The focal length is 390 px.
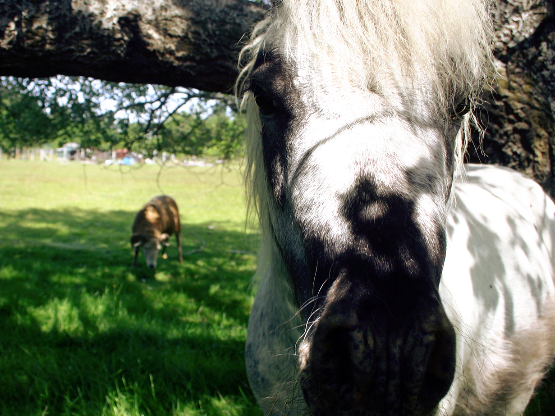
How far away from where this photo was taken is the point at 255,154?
1832mm

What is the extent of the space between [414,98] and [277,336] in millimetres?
1207

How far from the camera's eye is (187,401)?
2.96 m

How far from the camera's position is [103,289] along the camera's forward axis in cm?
560

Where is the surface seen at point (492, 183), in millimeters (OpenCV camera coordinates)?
(1527, -176, 2953)

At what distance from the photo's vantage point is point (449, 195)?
65.4 inches

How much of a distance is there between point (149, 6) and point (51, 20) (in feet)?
2.07

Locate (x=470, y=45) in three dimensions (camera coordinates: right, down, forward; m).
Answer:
(0.71, -0.60, 1.51)

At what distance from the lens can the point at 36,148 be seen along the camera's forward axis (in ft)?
17.2

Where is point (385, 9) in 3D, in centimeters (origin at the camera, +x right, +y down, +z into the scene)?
(38, -70, 142)

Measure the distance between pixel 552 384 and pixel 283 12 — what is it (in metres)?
3.51

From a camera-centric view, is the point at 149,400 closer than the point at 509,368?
No

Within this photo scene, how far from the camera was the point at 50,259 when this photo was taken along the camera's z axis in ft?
24.2

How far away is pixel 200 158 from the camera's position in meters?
5.89

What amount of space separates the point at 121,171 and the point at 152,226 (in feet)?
13.3

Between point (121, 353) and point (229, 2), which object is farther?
point (121, 353)

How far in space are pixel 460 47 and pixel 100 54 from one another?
212 centimetres

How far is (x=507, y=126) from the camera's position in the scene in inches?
117

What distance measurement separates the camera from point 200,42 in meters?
2.63

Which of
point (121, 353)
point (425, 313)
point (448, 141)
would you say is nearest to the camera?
point (425, 313)

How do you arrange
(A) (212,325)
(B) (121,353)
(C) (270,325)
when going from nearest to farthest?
1. (C) (270,325)
2. (B) (121,353)
3. (A) (212,325)

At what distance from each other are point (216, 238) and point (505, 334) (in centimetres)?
972

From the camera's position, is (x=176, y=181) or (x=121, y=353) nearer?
(x=121, y=353)
